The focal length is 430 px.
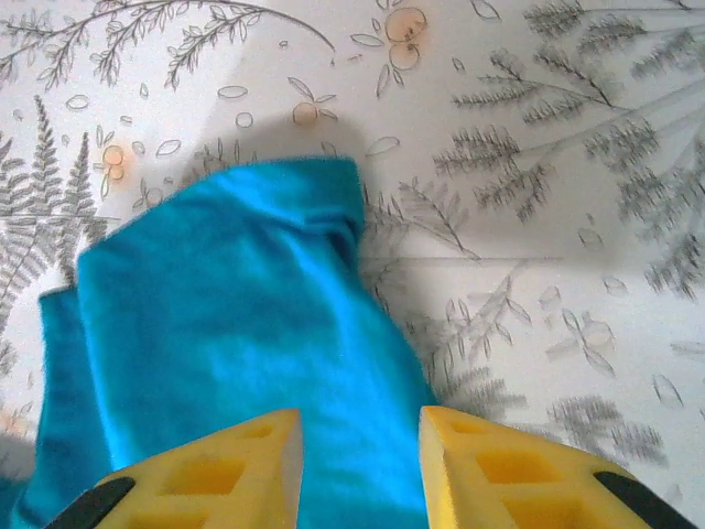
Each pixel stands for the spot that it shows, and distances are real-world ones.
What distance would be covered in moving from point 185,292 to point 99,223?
0.184ft

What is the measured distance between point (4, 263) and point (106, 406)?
0.089 m

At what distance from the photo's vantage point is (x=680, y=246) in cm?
12.1

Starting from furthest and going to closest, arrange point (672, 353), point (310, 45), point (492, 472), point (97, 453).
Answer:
point (97, 453) > point (310, 45) > point (672, 353) > point (492, 472)

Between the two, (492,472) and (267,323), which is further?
(267,323)

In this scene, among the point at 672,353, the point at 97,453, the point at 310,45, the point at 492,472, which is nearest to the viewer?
the point at 492,472

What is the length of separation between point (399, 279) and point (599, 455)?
0.081 meters

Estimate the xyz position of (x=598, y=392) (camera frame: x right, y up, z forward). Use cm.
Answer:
(7.3, -3.9, 12.8)

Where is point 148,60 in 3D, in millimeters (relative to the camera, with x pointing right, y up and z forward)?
(-77, 76, 158)

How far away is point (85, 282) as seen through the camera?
0.451 ft

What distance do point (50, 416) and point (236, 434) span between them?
13.2 centimetres

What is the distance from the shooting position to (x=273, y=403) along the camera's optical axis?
14.2cm

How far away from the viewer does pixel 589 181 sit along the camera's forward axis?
126mm

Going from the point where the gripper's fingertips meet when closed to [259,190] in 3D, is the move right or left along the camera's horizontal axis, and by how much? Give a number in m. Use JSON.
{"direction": "left", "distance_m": 0.031}

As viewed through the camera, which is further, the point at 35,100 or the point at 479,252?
the point at 35,100

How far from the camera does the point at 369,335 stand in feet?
0.417

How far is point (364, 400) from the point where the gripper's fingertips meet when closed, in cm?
3.9

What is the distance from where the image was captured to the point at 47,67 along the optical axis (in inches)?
6.64

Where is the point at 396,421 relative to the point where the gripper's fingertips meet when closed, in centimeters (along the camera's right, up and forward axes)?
(1.1, -1.1, 3.5)

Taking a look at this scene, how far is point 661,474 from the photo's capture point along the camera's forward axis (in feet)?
0.411

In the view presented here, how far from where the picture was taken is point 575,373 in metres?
0.129

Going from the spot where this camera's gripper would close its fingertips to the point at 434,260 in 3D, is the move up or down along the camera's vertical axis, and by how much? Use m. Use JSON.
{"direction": "up", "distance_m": 0.037}

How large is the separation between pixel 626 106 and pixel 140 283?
158mm

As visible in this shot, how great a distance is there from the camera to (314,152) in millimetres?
145

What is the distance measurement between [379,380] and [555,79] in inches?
4.07

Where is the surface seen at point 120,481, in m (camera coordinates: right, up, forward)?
(-0.035, -0.032, 0.063)
